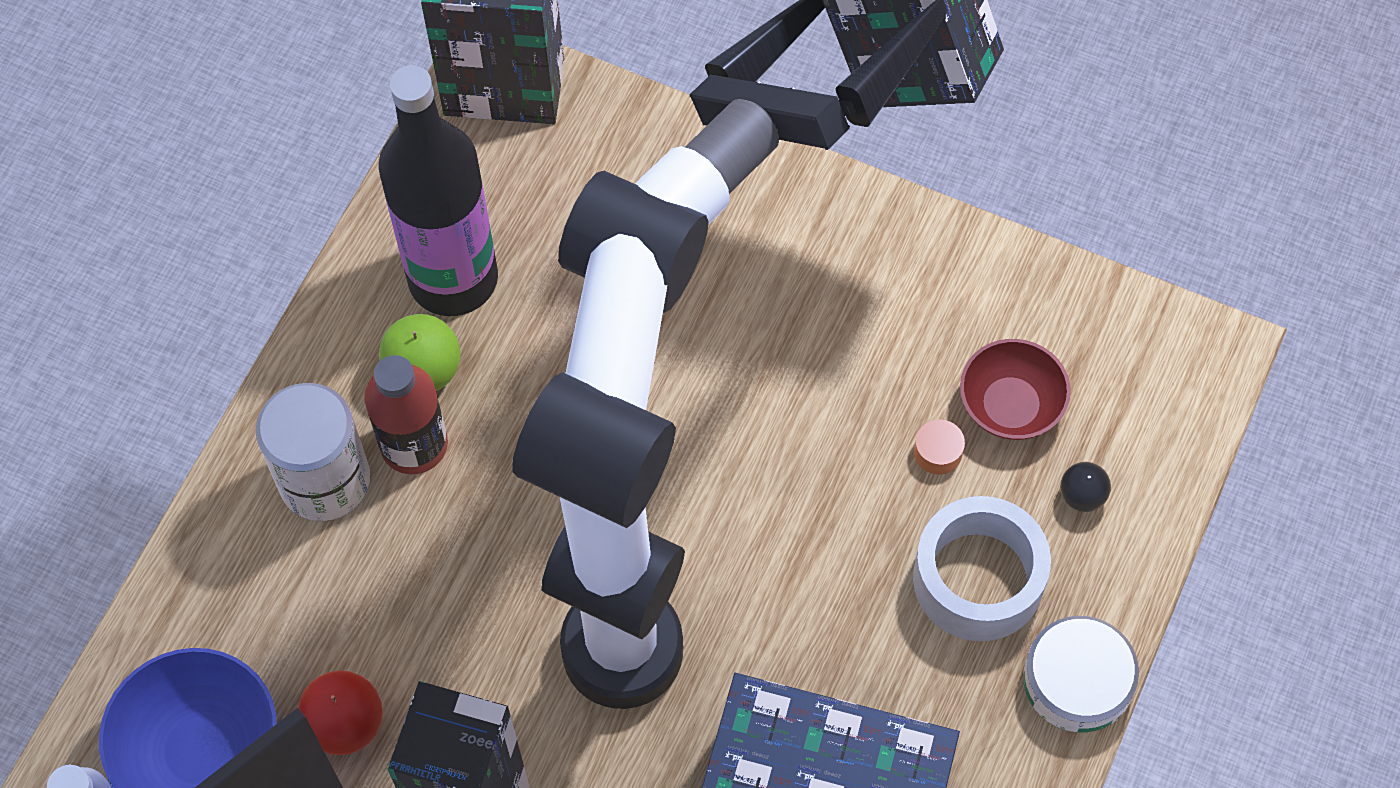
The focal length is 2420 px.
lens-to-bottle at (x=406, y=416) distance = 1.9 m
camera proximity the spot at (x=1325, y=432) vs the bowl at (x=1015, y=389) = the bowl at (x=1015, y=389)
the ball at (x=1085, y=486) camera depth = 1.9 m
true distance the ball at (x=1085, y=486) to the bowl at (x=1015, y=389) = 0.1 m
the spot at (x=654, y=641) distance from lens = 1.8 m
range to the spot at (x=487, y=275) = 2.0 m
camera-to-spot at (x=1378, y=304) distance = 3.0 m
